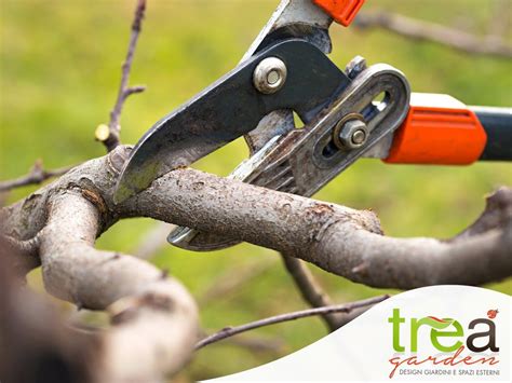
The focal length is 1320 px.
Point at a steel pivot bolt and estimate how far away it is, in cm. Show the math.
Position in the image: (269, 76)
Edges: (260, 91), (279, 59)
Size in the image = sqrt((279 - 260)**2 + (91 - 59)**2) = 37 px
True size ~ 1.5 cm
Depth = focal length * true size / size in the image = 1320 * 1.5 / 37 = 53.5 cm
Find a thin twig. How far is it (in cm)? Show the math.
Position in the image: (286, 318)
Edges: (196, 344), (388, 297)
Size in the image = sqrt((388 - 196)**2 + (344 - 297)**2) = 198 px
True size ~ 8.5 cm
Depth = focal length * true size / size in the image = 1320 * 8.5 / 198 = 56.7 cm
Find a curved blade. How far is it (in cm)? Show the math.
Position in the image: (231, 113)
Edges: (117, 185), (328, 59)
Size in the image = sqrt((328 - 117)**2 + (185 - 59)**2) = 246 px
True size ~ 10.2 cm
Depth = focal length * true size / size in the image = 1320 * 10.2 / 246 = 54.7 cm
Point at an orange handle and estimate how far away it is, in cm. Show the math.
Position in the image: (438, 133)
Edges: (393, 138), (483, 128)
Size in the image = sqrt((483 - 393)**2 + (138 - 128)**2) = 91 px
True size ~ 4.1 cm
Depth = focal length * true size / size in the image = 1320 * 4.1 / 91 = 59.5 cm
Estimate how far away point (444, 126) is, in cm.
60.7
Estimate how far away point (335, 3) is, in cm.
57.4
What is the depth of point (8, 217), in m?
0.571
